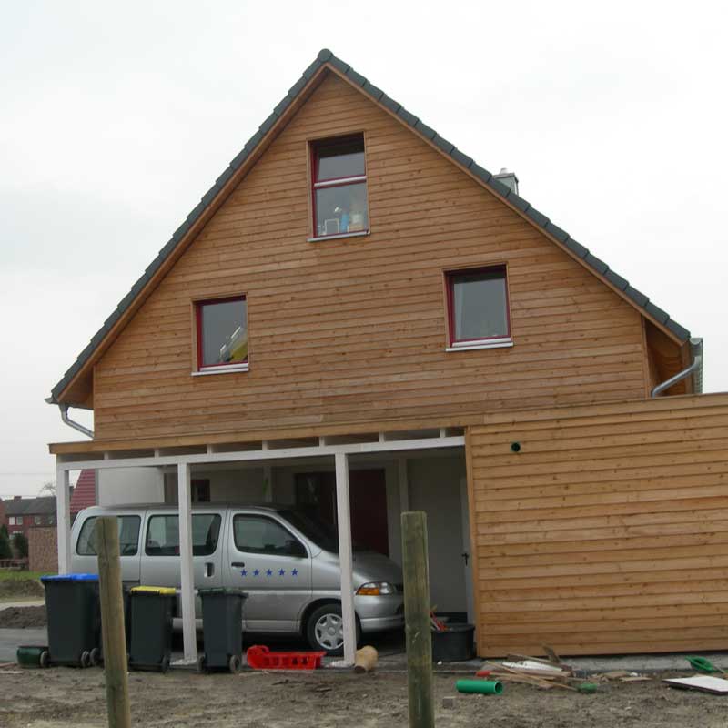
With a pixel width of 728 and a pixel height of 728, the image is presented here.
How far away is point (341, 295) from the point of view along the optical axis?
16.2 metres

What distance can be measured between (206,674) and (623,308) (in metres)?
7.17

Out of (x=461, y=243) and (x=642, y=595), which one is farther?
(x=461, y=243)

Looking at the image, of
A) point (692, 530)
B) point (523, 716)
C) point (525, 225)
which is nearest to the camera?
point (523, 716)

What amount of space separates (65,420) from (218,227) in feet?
13.3

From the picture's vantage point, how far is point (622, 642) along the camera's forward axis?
12820 mm

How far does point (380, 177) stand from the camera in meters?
16.3

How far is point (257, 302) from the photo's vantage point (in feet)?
54.7

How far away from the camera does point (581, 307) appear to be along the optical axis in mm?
15016

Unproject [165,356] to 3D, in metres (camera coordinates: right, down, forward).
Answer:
(-3.08, -0.12, 17.08)

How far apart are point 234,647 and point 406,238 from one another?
249 inches

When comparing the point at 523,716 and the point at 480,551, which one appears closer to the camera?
the point at 523,716

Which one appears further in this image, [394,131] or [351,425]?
[394,131]

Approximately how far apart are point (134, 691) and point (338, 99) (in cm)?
926

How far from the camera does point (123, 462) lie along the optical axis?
15.0m

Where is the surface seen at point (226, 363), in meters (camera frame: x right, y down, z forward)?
(-2.11, -0.01, 16.88)

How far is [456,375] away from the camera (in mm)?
15461

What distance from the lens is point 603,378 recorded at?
14812 millimetres

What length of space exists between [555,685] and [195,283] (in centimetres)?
872

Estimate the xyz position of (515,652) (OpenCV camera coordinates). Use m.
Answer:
(1.80, 3.44, 13.11)

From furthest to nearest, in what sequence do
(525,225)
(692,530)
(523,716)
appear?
(525,225), (692,530), (523,716)

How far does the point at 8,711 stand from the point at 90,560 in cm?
488

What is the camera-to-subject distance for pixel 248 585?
47.3 ft
